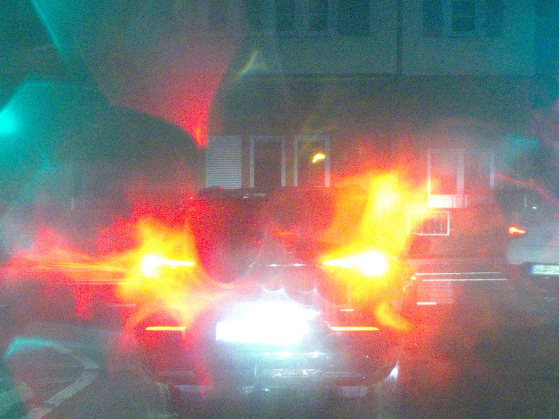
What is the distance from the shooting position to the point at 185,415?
834cm

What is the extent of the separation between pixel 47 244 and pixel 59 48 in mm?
5097

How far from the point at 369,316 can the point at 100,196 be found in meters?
23.3

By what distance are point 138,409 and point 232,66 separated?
22.4 metres

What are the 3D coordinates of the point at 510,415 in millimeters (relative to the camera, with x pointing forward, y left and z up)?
(9587, -1626, -1441)

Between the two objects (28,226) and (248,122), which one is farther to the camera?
(248,122)

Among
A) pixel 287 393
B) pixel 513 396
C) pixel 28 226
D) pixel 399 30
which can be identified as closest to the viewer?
pixel 287 393

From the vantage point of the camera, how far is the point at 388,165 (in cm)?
3039

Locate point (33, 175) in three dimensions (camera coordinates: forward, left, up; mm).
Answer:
(30973, 5651, 779)

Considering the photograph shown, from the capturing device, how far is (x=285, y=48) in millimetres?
30376

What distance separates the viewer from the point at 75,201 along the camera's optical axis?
3095cm

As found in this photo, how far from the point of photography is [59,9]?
1210 inches

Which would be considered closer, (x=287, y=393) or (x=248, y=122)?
(x=287, y=393)

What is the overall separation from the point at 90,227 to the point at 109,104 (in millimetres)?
3977

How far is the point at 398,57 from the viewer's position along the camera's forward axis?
30.3m

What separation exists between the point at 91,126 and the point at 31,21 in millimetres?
2736

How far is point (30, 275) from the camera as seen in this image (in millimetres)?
27905

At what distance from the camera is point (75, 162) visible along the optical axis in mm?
30884

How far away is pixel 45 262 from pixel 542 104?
11487 mm

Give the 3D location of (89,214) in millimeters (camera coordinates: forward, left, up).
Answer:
(28091, 3951, -100)

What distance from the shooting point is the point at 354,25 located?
3022cm

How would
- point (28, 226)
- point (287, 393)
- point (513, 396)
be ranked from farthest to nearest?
point (28, 226) > point (513, 396) > point (287, 393)

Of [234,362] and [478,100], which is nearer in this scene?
[234,362]
